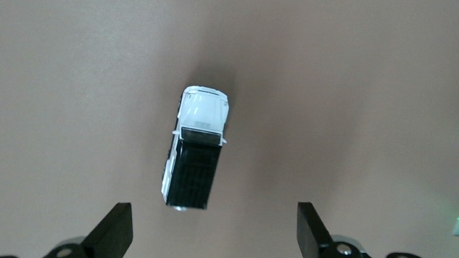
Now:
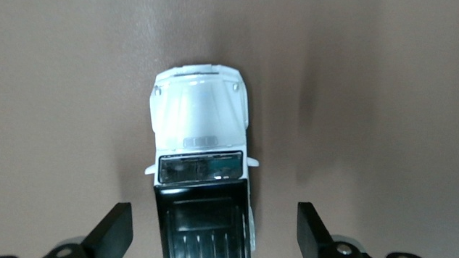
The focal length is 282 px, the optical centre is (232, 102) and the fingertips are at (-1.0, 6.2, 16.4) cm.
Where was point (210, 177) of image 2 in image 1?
[205, 141]
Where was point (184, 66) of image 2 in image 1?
[202, 86]
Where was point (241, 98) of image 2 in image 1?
[226, 110]
